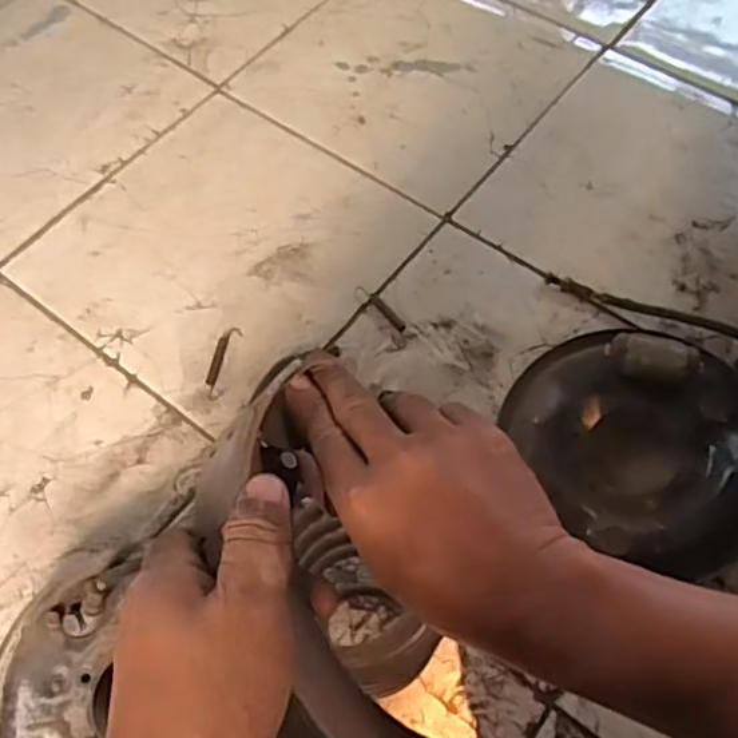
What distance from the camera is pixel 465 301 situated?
91.2 cm

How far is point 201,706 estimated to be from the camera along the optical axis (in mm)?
236

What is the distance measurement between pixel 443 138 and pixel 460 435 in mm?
789

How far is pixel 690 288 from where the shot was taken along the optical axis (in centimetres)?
91.0

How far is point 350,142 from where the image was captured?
1.03 meters

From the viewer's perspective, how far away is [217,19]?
45.01 inches

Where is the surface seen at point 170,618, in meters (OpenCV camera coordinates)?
(-0.066, 0.083, 0.255)

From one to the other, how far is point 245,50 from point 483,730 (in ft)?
3.08

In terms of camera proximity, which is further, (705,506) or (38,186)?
(38,186)

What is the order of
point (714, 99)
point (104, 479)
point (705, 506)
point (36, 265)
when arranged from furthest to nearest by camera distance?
point (714, 99)
point (36, 265)
point (104, 479)
point (705, 506)

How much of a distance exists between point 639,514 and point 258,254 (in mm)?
532

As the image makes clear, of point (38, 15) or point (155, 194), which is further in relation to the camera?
point (38, 15)

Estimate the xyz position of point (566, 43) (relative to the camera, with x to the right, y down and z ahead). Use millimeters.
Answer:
(285, -470, 1103)

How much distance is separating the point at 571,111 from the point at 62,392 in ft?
2.48

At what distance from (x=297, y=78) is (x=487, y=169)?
307 mm

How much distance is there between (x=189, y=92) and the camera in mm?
1075

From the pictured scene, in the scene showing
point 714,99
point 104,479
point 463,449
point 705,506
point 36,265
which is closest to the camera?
point 463,449

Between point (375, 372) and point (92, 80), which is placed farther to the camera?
point (92, 80)

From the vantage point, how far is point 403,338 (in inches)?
35.16

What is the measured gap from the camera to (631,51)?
1121 mm

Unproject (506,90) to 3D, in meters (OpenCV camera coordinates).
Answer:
(0.191, -0.388, 1.062)

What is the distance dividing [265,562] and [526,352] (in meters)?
0.65

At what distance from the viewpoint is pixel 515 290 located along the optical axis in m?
0.91
